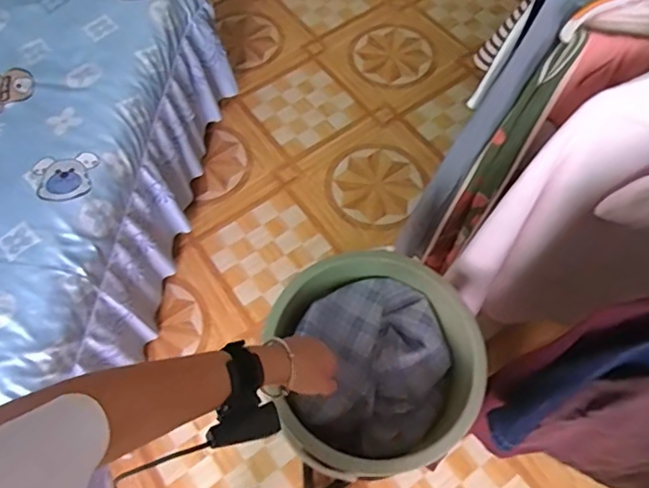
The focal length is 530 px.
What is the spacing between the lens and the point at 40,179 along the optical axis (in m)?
1.112

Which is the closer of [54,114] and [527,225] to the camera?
[527,225]

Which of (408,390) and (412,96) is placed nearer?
(408,390)

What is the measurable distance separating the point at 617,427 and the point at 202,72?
1.364 meters

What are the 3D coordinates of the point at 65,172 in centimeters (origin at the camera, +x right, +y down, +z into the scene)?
(-57.4, -15.9, 113.2)

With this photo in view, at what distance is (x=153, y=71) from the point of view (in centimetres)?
130.9

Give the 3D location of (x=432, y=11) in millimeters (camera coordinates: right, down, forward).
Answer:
(414, -900, 2042)

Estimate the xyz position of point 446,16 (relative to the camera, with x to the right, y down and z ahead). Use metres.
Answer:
(0.467, -0.877, 2.039)

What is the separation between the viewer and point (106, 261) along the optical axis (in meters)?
1.164

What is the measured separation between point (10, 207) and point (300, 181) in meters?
0.873

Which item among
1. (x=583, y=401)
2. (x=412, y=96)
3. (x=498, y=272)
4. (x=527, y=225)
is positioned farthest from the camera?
(x=412, y=96)

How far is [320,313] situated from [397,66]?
1353 millimetres

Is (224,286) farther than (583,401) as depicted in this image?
Yes

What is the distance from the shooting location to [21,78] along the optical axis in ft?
4.088

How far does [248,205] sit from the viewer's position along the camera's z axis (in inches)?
66.12

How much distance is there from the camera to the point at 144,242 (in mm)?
1340

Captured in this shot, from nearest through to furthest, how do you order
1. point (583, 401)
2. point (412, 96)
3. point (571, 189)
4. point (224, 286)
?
point (583, 401), point (571, 189), point (224, 286), point (412, 96)

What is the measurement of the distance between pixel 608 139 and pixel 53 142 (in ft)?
3.513

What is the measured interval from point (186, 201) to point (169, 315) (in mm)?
343

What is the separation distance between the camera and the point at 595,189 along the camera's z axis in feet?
2.375

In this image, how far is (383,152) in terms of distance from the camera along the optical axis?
1783mm

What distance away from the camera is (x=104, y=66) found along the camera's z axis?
4.114 feet

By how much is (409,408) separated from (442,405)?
0.175ft
